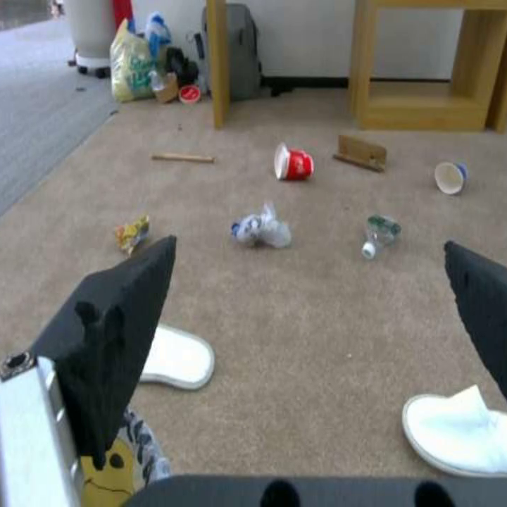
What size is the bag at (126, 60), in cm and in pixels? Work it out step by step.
True span: about 23.4 cm
Opposite edges: (111, 61), (153, 59)
Span in pixels = sqrt((153 - 111)^2 + (61 - 59)^2) = 42 px
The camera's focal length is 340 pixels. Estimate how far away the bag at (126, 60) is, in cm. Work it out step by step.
Distance = focal length * true span / span in pixels = 340 * 23.4 / 42 = 189.4 cm
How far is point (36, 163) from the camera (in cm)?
129.4
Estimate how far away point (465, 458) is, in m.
0.518
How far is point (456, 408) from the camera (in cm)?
55.7
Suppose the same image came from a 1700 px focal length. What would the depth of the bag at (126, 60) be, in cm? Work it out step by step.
Distance = focal length * true span / span in pixels = 1700 * 23.4 / 42 = 947.1 cm
